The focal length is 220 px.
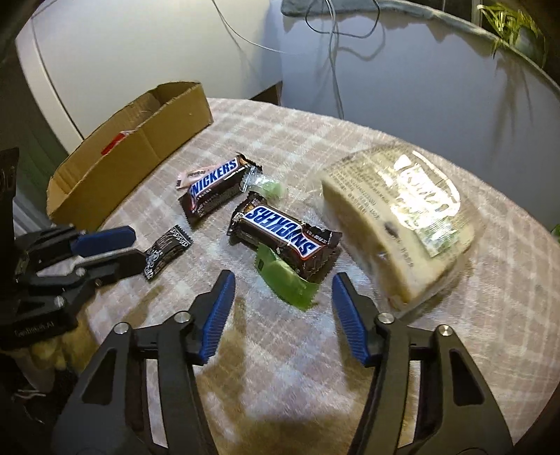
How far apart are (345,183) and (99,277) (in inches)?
6.69

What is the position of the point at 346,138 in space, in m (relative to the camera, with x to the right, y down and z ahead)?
(0.071, -0.090, 0.214)

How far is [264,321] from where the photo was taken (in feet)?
0.411

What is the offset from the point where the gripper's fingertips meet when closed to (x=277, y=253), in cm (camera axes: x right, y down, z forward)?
(-0.4, -1.7, 0.3)

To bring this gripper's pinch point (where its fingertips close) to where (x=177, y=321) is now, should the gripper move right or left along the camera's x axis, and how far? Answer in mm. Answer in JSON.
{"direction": "left", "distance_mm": 41}

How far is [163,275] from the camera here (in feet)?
0.491

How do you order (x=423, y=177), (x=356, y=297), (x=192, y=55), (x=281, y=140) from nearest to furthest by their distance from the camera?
(x=356, y=297) → (x=423, y=177) → (x=281, y=140) → (x=192, y=55)

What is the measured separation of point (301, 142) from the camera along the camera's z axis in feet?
0.711

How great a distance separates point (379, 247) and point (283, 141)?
155 mm

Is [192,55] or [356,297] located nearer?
[356,297]

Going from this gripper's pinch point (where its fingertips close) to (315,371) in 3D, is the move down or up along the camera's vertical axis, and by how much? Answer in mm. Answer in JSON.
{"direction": "down", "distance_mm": 52}

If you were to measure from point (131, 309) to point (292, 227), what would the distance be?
14.5 cm

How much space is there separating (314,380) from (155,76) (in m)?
0.537

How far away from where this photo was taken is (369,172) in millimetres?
138

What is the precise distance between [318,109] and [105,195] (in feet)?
2.234

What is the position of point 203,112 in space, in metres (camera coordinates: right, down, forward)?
(-0.104, -0.147, 0.251)

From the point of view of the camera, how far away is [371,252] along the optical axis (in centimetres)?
12.6

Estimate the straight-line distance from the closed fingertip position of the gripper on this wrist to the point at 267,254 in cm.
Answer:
1.9

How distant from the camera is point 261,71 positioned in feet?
1.812

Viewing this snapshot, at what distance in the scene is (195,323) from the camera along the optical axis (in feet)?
0.241

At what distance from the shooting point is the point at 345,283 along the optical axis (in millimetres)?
101

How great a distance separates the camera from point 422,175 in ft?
0.403

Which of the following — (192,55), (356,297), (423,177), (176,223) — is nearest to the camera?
(356,297)

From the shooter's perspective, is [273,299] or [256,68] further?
[256,68]

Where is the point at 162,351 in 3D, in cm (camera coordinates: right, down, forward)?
(-3.9, 4.4, 5.4)

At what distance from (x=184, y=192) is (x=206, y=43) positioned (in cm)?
43.8
